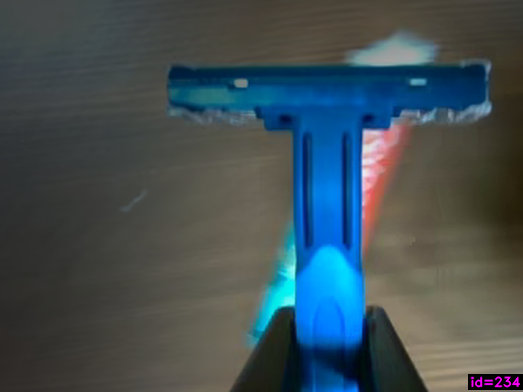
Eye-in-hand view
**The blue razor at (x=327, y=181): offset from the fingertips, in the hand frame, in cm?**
left 0.0, up 3.5, back 0.5

